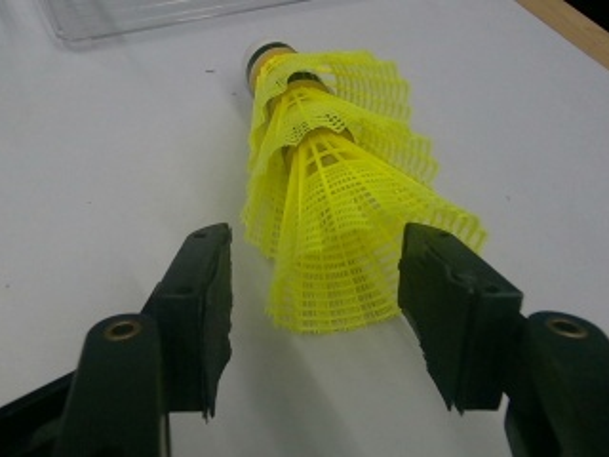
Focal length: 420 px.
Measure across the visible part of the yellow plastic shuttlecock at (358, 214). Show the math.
Actual size ≈ 10.2 cm
Edges: (311, 54), (389, 316)
Apparent size = √((389 - 311)² + (316 - 54)²) = 273 px
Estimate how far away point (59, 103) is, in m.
0.18
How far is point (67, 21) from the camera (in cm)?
20.7
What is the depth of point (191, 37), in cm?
21.8
